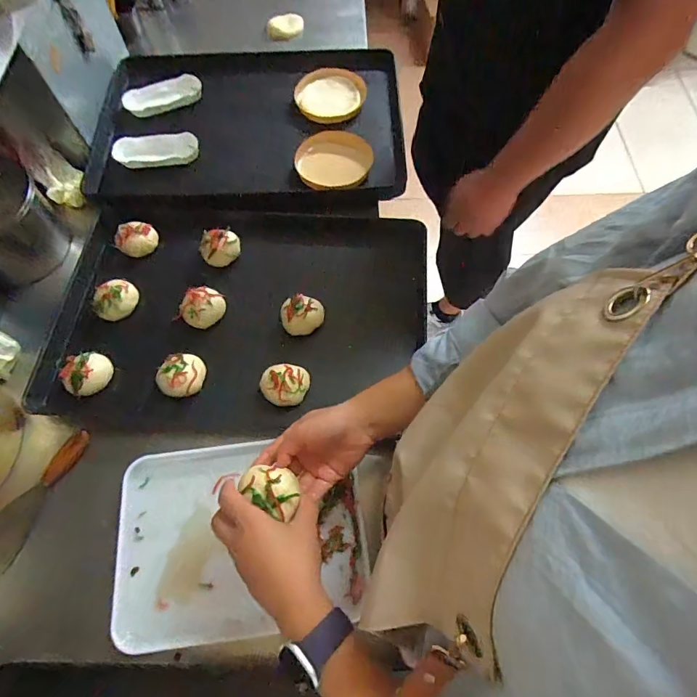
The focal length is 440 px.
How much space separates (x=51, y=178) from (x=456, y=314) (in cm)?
113.1

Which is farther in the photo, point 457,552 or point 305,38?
point 305,38

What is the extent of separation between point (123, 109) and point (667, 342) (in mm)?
1061

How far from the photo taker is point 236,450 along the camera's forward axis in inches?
25.02

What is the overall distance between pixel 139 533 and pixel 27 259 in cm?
53.1

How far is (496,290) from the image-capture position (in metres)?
0.41

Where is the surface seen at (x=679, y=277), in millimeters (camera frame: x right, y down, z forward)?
(154, -33, 205)

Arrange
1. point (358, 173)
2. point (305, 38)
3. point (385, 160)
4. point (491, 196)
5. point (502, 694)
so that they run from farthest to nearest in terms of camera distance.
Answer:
point (305, 38) > point (385, 160) > point (358, 173) > point (491, 196) > point (502, 694)

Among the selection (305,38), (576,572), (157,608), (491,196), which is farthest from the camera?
(305,38)

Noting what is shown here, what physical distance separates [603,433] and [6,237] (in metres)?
0.92

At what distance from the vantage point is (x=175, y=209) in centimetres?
77.7

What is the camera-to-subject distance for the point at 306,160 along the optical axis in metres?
0.85

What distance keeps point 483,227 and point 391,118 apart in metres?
0.32

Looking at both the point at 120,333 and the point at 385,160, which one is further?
the point at 385,160

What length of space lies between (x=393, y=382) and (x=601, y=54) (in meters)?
0.44

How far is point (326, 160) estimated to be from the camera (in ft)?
2.80

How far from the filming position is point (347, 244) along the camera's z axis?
2.613ft

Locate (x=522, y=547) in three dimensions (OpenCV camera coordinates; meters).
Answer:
(0.081, 0.093, 0.206)

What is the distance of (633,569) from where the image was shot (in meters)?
0.17

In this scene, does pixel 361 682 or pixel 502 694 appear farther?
pixel 361 682

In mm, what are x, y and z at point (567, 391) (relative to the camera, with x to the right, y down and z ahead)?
(108, 21, 218)

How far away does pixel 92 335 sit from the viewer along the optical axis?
0.75m

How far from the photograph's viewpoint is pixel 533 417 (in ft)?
0.74
